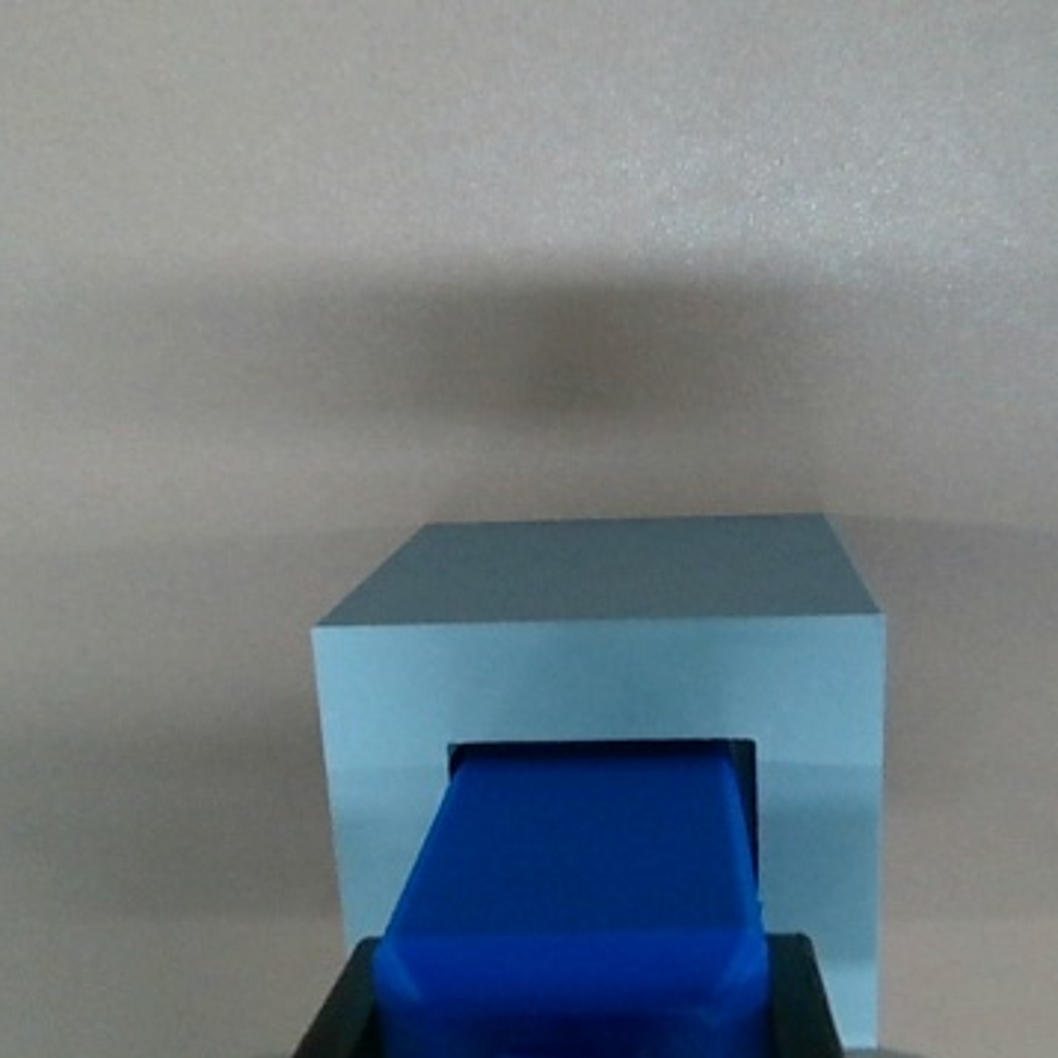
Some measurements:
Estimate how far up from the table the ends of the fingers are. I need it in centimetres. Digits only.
11.2
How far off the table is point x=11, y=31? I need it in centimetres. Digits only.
0.0
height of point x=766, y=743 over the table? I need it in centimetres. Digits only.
7.7
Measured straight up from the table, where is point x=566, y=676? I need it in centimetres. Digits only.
7.7
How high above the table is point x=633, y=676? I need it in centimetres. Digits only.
7.7
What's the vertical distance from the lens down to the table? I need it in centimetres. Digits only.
25.0
